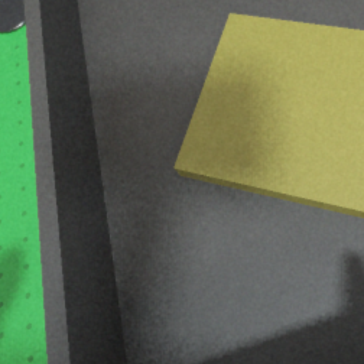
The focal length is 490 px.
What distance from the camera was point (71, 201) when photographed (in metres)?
0.159

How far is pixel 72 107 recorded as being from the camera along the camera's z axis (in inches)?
7.12

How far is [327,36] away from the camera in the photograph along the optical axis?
169 mm

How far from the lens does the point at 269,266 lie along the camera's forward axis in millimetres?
160

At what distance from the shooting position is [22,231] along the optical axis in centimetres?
19.5

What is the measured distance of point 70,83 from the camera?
0.185m

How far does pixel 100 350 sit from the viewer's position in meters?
0.150
